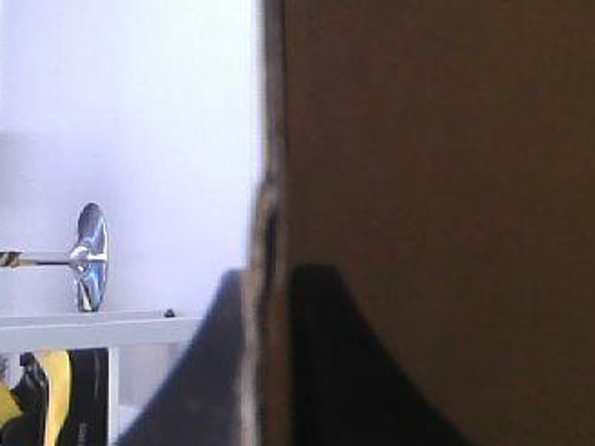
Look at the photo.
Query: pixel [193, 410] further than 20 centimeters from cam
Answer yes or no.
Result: No.
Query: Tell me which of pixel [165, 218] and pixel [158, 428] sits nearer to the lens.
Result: pixel [158, 428]
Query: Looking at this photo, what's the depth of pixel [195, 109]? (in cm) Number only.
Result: 199
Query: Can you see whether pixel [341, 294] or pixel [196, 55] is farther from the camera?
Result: pixel [196, 55]
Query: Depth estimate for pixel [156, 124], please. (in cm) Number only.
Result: 217
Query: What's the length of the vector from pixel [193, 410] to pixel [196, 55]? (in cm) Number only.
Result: 195
